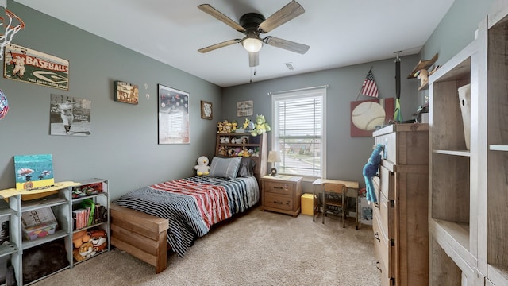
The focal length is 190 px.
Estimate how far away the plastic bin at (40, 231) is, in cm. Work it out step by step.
Opposite edges: (22, 235), (57, 225)
Physical size ~ 34.9 cm
Size in pixels = sqrt((57 - 22)**2 + (235 - 225)**2) = 36 px
Depth = focal length * physical size / size in pixels = 190 * 34.9 / 36 = 184.2 cm
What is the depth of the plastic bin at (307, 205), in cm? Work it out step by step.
Opposite edges: (307, 193), (307, 215)
Physical size ~ 39.2 cm
Size in pixels = 215 - 193 = 22 px
Depth = focal length * physical size / size in pixels = 190 * 39.2 / 22 = 338.5 cm
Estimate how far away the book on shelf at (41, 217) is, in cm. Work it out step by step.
Opposite edges: (21, 219), (54, 215)
Physical size ~ 33.8 cm
Size in pixels = sqrt((54 - 21)**2 + (219 - 215)**2) = 33 px
Depth = focal length * physical size / size in pixels = 190 * 33.8 / 33 = 194.6 cm
